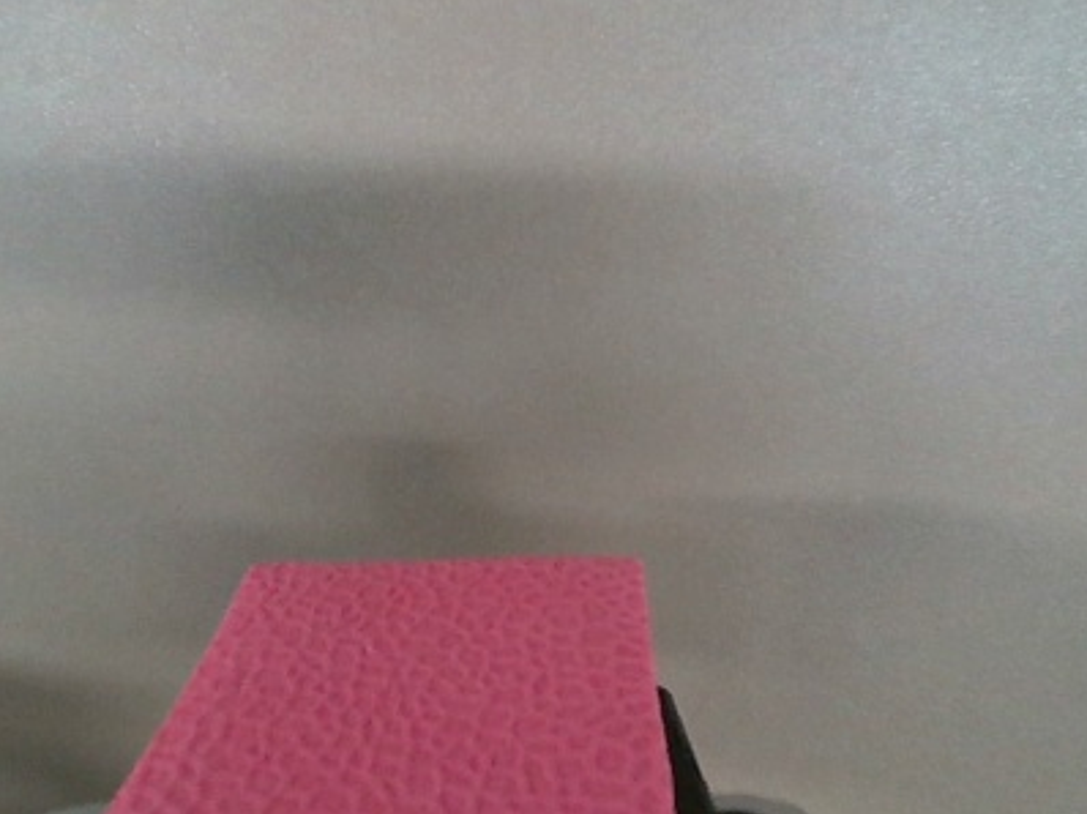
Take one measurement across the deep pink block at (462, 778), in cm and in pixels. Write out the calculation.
Physical span ≈ 5.8 cm
Edges: (129, 778), (667, 778)
Span in pixels = 667 - 129 = 538 px
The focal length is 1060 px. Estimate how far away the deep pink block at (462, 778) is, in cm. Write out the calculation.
Distance from the camera = focal length * physical span / span in pixels = 1060 * 5.8 / 538 = 11.4 cm
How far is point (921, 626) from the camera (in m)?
0.23
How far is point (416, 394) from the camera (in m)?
0.25
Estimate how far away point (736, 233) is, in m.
0.23
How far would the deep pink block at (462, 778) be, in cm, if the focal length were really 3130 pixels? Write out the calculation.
Distance from the camera = focal length * physical span / span in pixels = 3130 * 5.8 / 538 = 33.7 cm
